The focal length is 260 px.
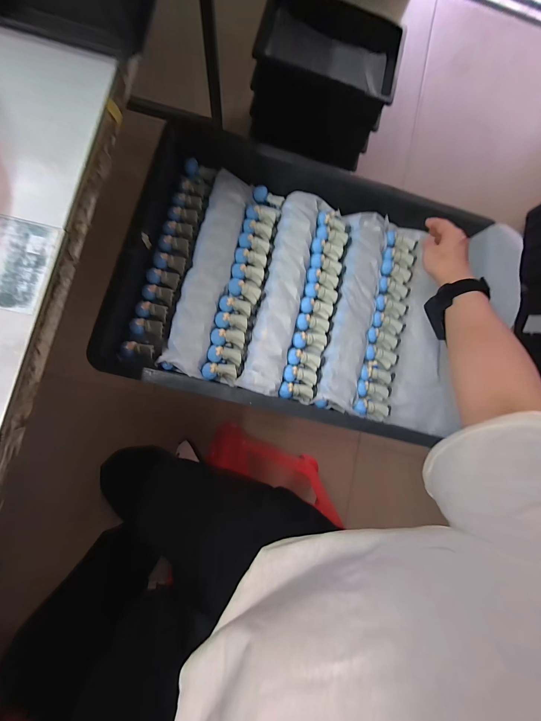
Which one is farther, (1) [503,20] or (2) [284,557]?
(1) [503,20]

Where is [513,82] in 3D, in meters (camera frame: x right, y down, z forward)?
(1.239, -1.422, 1.334)

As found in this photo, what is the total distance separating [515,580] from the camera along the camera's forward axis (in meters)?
0.137

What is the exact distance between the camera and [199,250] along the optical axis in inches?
17.14

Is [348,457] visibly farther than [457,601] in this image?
Yes

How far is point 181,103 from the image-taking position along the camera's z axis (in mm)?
1008

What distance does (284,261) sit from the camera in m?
0.447

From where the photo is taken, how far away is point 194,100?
101.9 cm

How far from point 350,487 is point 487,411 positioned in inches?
32.12

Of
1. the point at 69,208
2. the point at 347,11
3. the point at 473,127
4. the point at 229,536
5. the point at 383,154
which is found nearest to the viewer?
the point at 69,208

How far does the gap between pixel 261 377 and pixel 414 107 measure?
5.169 ft

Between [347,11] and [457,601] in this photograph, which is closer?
[457,601]

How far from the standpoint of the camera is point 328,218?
18.71 inches

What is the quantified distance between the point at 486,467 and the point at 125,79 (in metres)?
0.495

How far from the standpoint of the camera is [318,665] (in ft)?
0.523

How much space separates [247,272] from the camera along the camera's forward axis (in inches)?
17.52

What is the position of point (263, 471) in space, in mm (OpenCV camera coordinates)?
(-24, 370, 868)

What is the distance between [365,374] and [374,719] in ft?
1.208

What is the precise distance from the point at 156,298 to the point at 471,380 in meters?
0.455

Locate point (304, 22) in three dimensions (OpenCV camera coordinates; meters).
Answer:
(0.109, -1.096, 0.847)

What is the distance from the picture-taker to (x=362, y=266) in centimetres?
46.7

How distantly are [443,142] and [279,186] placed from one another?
176.4 cm

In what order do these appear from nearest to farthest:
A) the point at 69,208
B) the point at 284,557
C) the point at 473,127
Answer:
the point at 69,208 → the point at 284,557 → the point at 473,127
